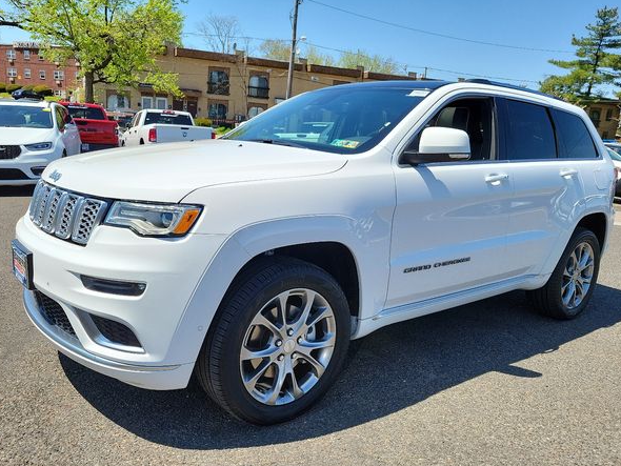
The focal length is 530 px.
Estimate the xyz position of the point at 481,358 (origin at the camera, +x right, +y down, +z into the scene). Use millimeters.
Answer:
(1181, 865, 3682)

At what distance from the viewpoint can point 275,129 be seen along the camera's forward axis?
12.0 ft

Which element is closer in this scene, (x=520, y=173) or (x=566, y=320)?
(x=520, y=173)

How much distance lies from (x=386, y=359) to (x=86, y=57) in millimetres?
29239

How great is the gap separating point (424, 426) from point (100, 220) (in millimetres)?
1906

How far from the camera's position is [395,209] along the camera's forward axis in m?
2.91

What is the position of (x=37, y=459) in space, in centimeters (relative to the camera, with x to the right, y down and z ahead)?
(-119, 99, 230)

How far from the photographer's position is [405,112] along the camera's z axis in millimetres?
3198

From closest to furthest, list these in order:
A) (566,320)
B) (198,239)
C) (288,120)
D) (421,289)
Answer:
(198,239) → (421,289) → (288,120) → (566,320)

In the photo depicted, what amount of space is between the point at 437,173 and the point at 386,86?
2.78ft

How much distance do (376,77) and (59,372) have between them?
50679 mm

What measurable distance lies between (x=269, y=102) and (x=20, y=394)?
4914 centimetres

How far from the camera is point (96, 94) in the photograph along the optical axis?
43.7 m

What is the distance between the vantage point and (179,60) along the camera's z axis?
45.8m

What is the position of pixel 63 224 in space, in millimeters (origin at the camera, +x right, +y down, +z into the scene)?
(-1165, -40, 2509)

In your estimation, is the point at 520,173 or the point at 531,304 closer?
the point at 520,173

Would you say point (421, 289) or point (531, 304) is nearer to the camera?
point (421, 289)

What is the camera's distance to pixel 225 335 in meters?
2.37

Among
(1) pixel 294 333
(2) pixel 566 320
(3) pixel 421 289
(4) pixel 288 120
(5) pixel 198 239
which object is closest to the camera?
(5) pixel 198 239

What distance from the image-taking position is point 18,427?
2509 millimetres

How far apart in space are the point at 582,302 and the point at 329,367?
116 inches

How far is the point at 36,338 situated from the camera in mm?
3512

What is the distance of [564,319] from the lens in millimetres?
4555
